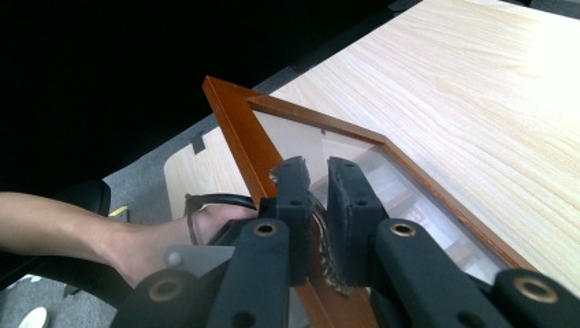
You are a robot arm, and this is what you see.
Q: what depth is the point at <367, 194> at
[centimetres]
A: About 8.3 centimetres from the camera.
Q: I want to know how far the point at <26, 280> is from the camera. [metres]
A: That's 1.541 metres.
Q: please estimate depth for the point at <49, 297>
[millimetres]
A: 1410 millimetres.
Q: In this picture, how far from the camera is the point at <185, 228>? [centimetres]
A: That's 21.9 centimetres.
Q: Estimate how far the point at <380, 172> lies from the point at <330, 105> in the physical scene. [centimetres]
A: Around 18.9 centimetres, point to point.
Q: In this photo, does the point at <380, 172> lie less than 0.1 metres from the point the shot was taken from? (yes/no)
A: no
